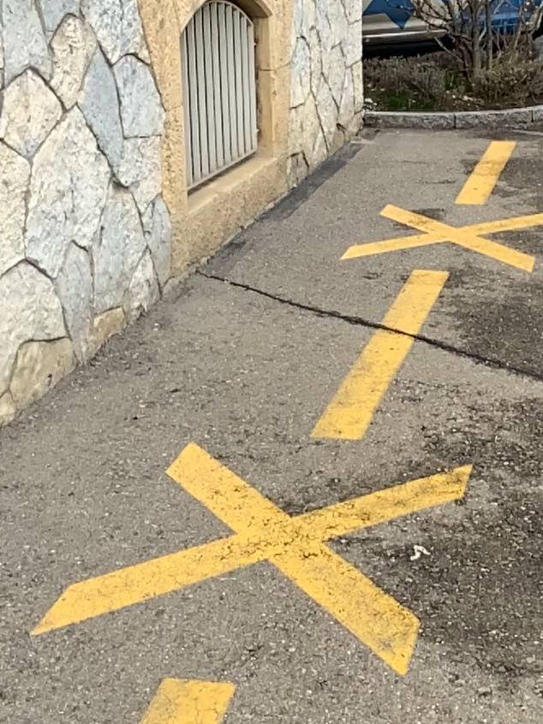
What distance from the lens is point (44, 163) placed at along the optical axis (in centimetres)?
412

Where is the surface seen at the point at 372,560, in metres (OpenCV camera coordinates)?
(0.23, 0.46, 3.17)

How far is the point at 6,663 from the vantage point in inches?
111

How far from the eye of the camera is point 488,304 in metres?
4.92

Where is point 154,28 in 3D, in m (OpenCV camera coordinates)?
(-0.42, -1.19, 4.89)

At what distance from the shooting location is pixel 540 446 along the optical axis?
3.77 m

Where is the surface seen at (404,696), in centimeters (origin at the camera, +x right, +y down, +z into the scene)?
(26, 64, 266)

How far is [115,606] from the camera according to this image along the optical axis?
3.00 meters

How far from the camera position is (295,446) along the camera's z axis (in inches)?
151

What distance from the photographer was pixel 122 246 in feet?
15.8

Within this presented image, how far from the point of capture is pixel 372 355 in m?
4.44

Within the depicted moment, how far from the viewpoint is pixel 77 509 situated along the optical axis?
3465 millimetres
